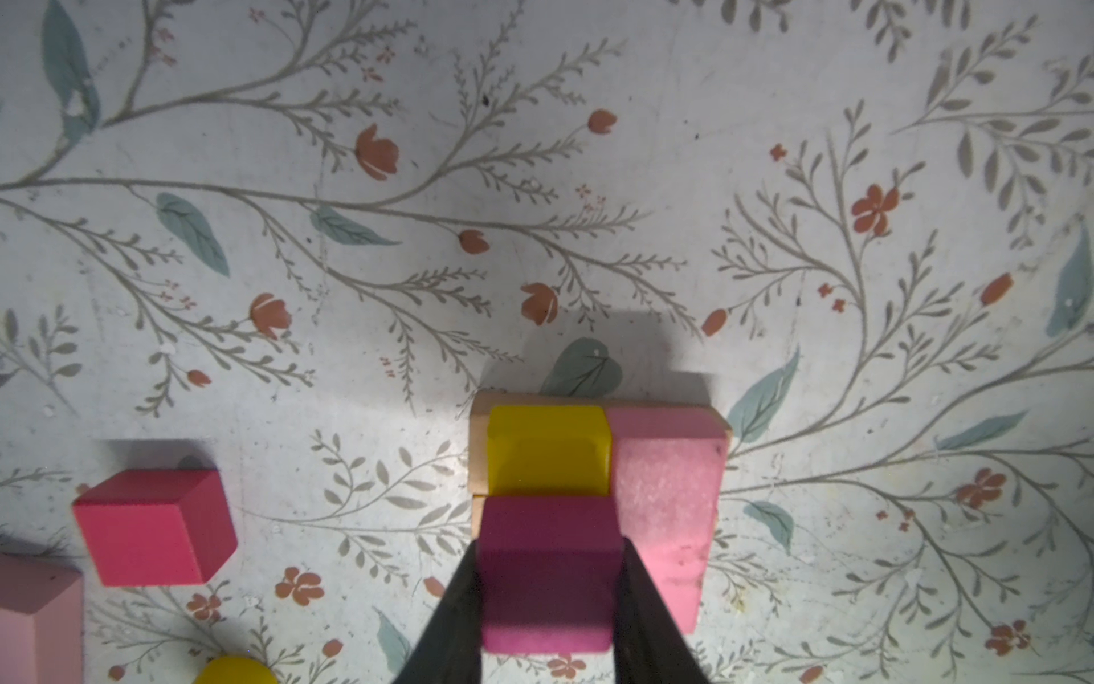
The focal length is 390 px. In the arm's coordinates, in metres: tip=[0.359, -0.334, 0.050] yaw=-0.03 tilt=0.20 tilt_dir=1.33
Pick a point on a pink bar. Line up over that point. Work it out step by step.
Pink bar: at (548, 540)
Going straight down, the gripper lands at: (544, 565)
Gap right in the picture ≈ 0.001 m
Gap up in the picture ≈ 0.014 m
Picture right, in the arm's axes = (cos(yaw), sin(yaw)) = (cos(-0.03), sin(-0.03)) = (1.000, -0.030)
Picture up, in the arm's axes = (-sin(yaw), cos(yaw)) = (0.030, 1.000)
Move = gap right × picture right + gap up × picture up = 0.001 × (1.000, -0.030) + 0.014 × (0.030, 1.000) = (0.001, 0.014) m
Goal = tip + move = (0.359, -0.334) + (0.001, 0.014) = (0.360, -0.320) m
Length of the move = √(0.001² + 0.014²) = 0.014 m
Already lined up (within 0.02 m)? 0.014 < 0.02, so yes
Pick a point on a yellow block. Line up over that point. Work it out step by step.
Yellow block: at (548, 445)
Going straight down, the gripper lands at: (544, 565)
Gap right in the picture ≈ 0.002 m
Gap up in the picture ≈ 0.027 m
Picture right, in the arm's axes = (cos(yaw), sin(yaw)) = (cos(-0.03), sin(-0.03)) = (1.000, -0.030)
Picture up, in the arm's axes = (-sin(yaw), cos(yaw)) = (0.030, 1.000)
Move = gap right × picture right + gap up × picture up = 0.002 × (1.000, -0.030) + 0.027 × (0.030, 1.000) = (0.003, 0.027) m
Goal = tip + move = (0.359, -0.334) + (0.003, 0.027) = (0.362, -0.307) m
Length of the move = √(0.003² + 0.027²) = 0.027 m
Already lined up (within 0.02 m)? 0.027 ≥ 0.02, so no
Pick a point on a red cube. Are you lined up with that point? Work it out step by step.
Red cube: at (154, 518)
Going straight down, the gripper lands at: (544, 565)
Gap right in the picture ≈ -0.112 m
Gap up in the picture ≈ -0.001 m
Picture right, in the arm's axes = (cos(yaw), sin(yaw)) = (cos(-0.03), sin(-0.03)) = (1.000, -0.030)
Picture up, in the arm's axes = (-sin(yaw), cos(yaw)) = (0.030, 1.000)
Move = gap right × picture right + gap up × picture up = -0.112 × (1.000, -0.030) + (-0.001) × (0.030, 1.000) = (-0.112, 0.002) m
Goal = tip + move = (0.359, -0.334) + (-0.112, 0.002) = (0.247, -0.332) m
Length of the move = √((-0.112)² + 0.002²) = 0.112 m
Lined up (within 0.02 m)? 0.112 ≥ 0.02, so no
